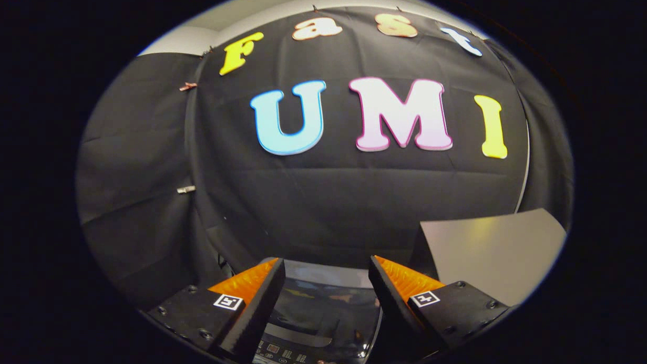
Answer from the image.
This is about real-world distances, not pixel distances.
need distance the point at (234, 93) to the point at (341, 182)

About 69.2 cm.

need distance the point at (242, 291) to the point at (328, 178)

About 56.9 cm.

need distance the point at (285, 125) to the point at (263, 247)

About 69.6 cm.

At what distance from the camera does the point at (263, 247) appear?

About 81.8 cm.

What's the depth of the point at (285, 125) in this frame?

About 62.3 cm.

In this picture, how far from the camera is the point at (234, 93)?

About 63.5 cm.

